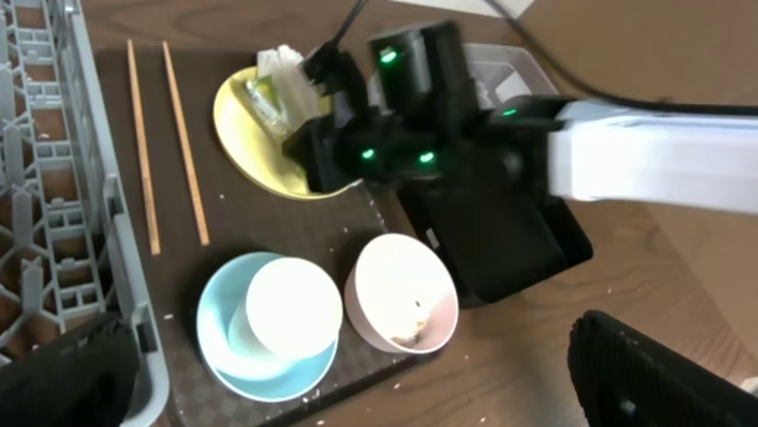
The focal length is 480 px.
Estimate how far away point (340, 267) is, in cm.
49.7
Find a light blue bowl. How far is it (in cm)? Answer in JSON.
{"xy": [266, 382], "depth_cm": 39.3}
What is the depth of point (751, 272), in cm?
78.8
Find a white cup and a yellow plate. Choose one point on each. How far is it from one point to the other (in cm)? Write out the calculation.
White cup: pixel (286, 322), depth ~ 34.6 cm
Yellow plate: pixel (252, 151), depth ~ 51.7 cm
Offset across the image ~ 14.2 cm
Depth offset = 51.7 - 34.6 = 17.1 cm
Straight-line distance = sqrt(offset across the image**2 + depth offset**2) = sqrt(14.2**2 + 17.1**2) = 22.2 cm
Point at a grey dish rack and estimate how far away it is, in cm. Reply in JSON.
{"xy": [6, 250], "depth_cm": 35.3}
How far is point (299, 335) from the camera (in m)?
0.345
